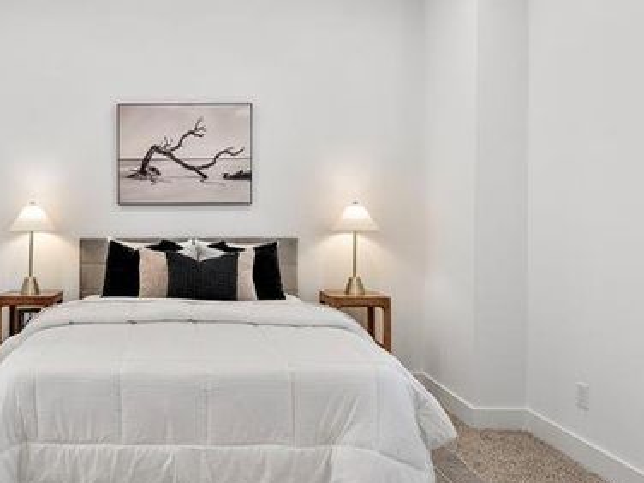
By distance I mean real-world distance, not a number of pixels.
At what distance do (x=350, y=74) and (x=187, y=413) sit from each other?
10.1ft

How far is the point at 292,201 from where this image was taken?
4839 millimetres

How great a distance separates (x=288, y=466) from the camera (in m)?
2.39

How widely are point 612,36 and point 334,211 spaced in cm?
200

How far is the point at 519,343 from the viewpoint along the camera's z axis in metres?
4.25

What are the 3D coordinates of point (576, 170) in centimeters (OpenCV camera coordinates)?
(117, -35, 375)

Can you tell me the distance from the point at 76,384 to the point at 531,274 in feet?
8.78

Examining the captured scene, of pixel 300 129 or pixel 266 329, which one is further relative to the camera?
pixel 300 129

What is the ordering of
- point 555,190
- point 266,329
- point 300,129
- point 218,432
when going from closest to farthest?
point 218,432 < point 266,329 < point 555,190 < point 300,129

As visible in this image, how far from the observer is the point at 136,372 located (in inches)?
93.8

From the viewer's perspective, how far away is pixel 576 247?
377cm

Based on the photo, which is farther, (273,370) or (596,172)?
(596,172)

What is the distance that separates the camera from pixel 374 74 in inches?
193

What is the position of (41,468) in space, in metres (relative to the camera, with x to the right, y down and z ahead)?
(-0.90, 0.73, 2.22)

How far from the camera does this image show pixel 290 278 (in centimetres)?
476

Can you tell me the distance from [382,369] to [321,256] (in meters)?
2.34

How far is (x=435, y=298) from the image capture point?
15.6 feet

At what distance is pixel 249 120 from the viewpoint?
15.5 feet

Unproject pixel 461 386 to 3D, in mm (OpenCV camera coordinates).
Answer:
(753, 818, 4399)

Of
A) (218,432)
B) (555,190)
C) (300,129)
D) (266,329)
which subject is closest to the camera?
(218,432)

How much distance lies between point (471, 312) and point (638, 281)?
106 centimetres

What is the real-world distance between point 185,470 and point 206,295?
1807mm

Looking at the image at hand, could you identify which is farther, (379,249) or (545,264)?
(379,249)
